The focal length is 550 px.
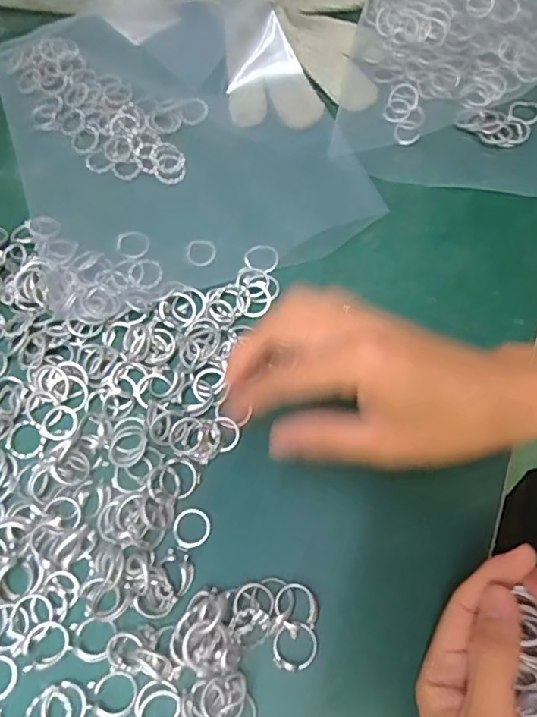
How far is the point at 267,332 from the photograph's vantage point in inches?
10.46

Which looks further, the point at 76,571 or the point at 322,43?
the point at 322,43

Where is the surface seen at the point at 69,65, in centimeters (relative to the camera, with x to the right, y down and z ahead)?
(-15.9, -23.3, 44.8)

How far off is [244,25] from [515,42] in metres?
0.207

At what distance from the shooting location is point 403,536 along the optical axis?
284mm

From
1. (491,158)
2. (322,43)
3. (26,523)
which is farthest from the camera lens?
(322,43)

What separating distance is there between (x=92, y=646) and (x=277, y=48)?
0.405 m

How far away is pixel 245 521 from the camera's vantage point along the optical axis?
0.297 meters

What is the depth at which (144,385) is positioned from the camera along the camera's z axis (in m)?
0.327

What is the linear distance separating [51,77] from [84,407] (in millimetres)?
285

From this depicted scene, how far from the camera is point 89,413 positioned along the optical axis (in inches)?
12.80

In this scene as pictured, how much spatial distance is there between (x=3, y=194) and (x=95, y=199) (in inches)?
2.69

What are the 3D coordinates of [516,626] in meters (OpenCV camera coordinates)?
(0.095, 0.103, 0.207)

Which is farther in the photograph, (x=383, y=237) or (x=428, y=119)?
(x=428, y=119)

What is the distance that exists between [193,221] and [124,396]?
0.440ft

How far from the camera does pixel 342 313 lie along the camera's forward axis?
0.252 m

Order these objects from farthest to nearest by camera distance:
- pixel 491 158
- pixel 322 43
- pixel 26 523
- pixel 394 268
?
pixel 322 43
pixel 491 158
pixel 394 268
pixel 26 523

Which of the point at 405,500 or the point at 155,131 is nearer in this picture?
the point at 405,500

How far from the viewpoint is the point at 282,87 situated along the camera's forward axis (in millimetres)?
412

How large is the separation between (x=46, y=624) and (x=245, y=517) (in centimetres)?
11.1

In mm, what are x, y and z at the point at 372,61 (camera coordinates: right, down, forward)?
(81, -229, 427)

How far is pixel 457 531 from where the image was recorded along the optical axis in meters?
0.278

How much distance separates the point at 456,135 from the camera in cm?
39.4
